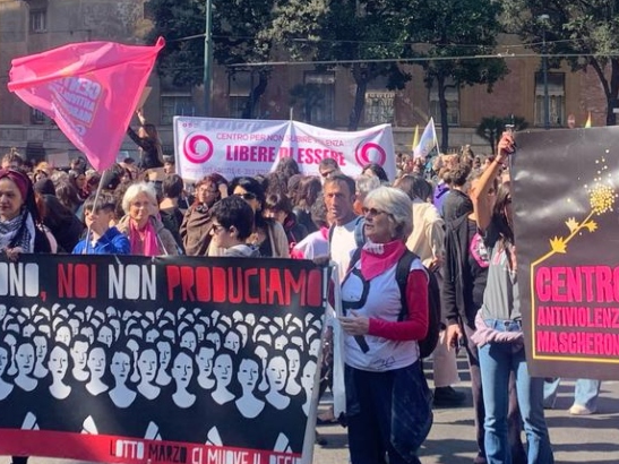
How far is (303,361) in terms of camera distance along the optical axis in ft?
18.5

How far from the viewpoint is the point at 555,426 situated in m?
8.79

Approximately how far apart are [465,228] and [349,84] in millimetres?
33477

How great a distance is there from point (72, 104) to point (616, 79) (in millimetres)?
31695

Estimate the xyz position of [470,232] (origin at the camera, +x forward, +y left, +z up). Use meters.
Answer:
(6.94, -0.91, 0.00)

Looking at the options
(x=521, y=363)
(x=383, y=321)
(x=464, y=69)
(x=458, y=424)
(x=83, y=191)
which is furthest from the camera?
(x=464, y=69)

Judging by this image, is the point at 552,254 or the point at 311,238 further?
the point at 311,238

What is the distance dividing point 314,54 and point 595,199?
1232 inches

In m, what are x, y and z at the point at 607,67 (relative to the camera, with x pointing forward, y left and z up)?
(41.53, -10.23, 5.65)

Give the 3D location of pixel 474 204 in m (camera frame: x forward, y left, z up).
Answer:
(6.31, -0.85, 0.15)

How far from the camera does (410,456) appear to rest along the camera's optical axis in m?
5.47

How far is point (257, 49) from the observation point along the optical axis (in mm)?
36137

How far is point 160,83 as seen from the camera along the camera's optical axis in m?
41.4

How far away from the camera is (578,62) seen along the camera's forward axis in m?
40.2

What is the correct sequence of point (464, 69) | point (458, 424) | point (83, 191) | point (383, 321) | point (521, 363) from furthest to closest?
point (464, 69), point (83, 191), point (458, 424), point (521, 363), point (383, 321)

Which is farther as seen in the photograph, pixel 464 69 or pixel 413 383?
pixel 464 69

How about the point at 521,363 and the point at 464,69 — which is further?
the point at 464,69

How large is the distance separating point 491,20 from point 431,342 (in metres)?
34.5

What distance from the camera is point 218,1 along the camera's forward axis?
117ft

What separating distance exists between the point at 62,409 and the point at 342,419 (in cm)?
146

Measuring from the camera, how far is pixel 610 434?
8505 millimetres

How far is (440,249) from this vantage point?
832 centimetres

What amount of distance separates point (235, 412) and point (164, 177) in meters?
6.53
